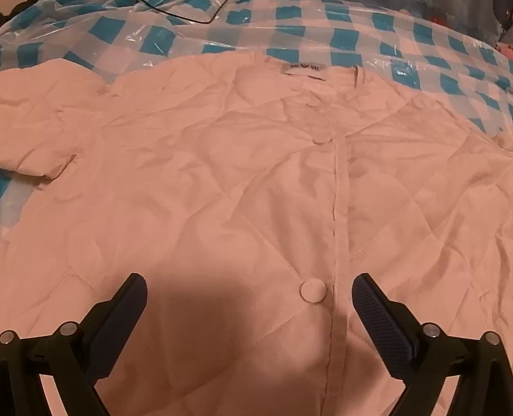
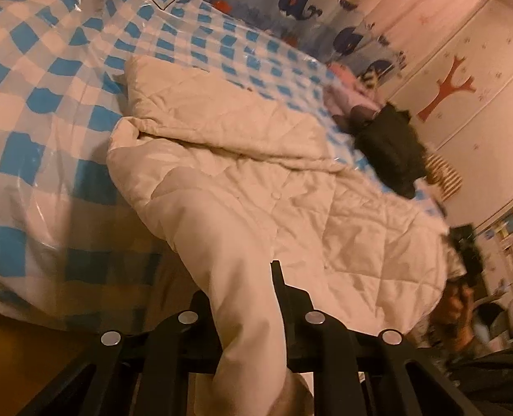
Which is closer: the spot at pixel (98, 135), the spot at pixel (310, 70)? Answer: The spot at pixel (98, 135).
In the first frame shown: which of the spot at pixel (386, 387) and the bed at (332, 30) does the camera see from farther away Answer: The bed at (332, 30).
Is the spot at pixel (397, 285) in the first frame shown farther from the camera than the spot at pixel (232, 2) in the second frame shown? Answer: No.
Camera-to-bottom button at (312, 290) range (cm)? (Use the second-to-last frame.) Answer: Roughly 14.0 cm.
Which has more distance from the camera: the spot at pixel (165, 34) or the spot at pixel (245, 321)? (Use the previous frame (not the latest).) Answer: The spot at pixel (165, 34).
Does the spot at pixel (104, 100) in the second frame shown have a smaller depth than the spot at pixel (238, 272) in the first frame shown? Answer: No.
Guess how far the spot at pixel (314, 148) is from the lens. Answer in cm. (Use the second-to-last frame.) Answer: Roughly 21.4 cm.
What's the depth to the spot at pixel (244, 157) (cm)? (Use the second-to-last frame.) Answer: Roughly 20.8 cm.
